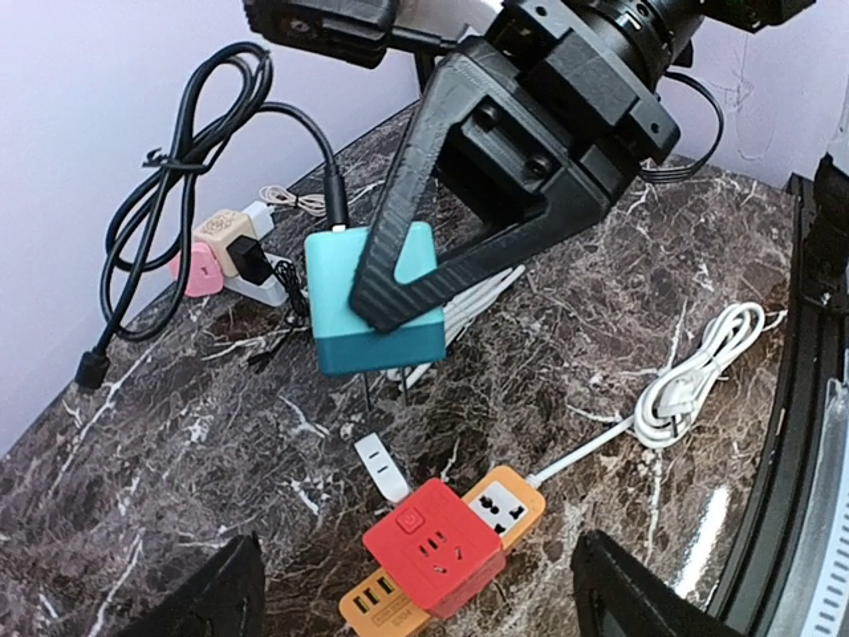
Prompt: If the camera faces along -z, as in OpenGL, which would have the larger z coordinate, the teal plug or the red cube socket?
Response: the teal plug

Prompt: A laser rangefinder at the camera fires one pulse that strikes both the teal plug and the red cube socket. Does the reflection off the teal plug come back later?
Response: no

